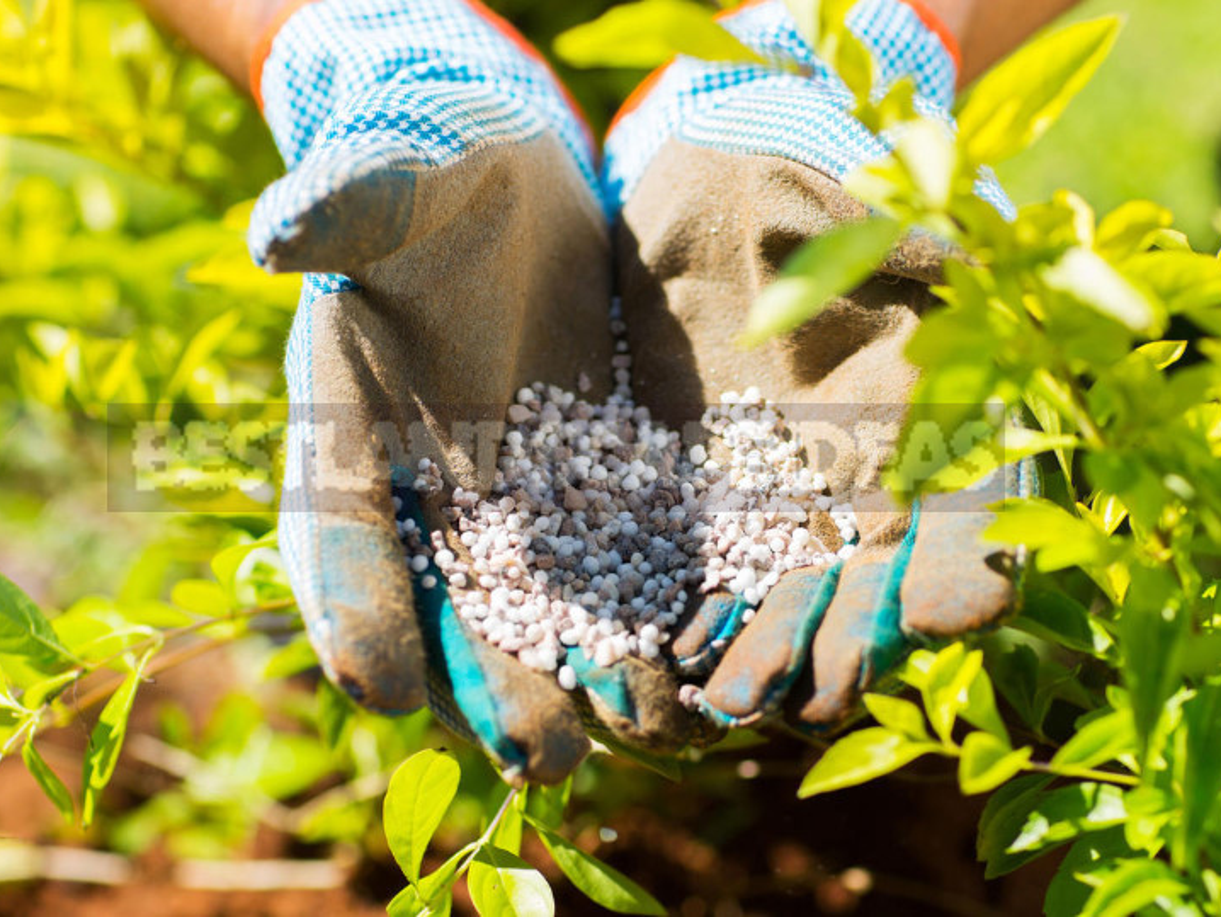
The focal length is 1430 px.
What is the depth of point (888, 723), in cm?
31.1
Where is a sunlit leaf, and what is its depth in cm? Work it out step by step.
Location: (109, 740)
Endpoints: (80, 824), (145, 652)
Size in the image = √((145 - 80)² + (824 - 652)²) = 184 px
Real size ≈ 4.7 cm
Distance from the camera = focal length · real size / size in the image = 1430 · 4.7 / 184 = 36.5 cm
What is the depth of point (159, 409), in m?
0.460
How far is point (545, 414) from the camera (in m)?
0.428
